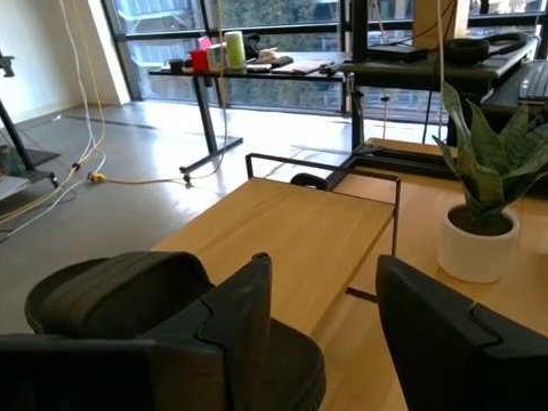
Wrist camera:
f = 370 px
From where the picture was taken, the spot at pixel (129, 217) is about 2468 mm away.
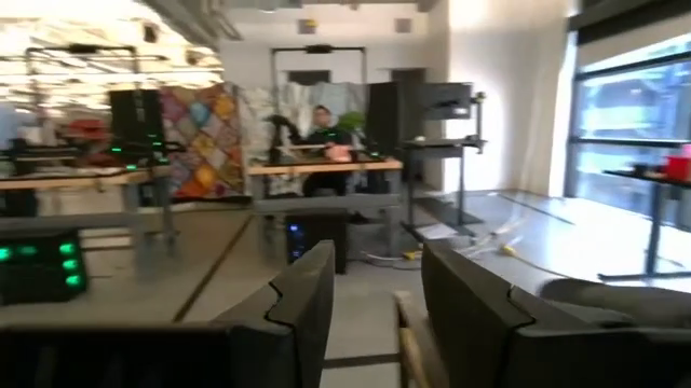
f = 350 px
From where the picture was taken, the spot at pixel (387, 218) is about 3174 mm away.
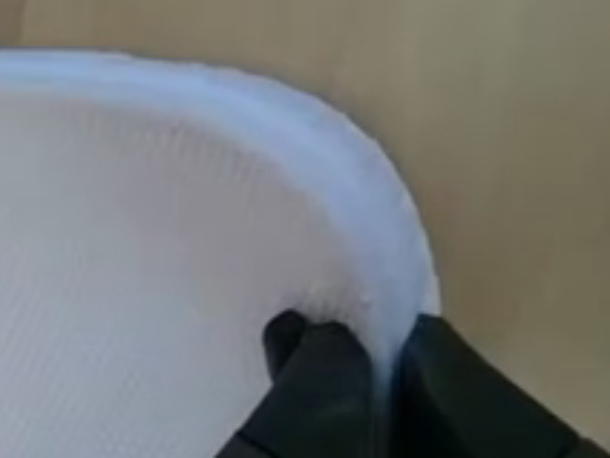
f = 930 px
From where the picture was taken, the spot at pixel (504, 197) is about 117 mm away.
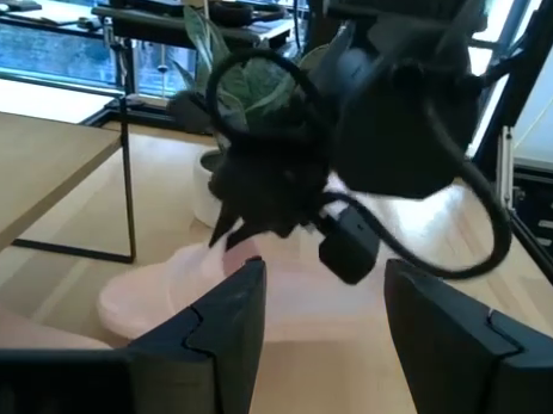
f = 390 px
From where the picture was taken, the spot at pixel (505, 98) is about 652 mm away.
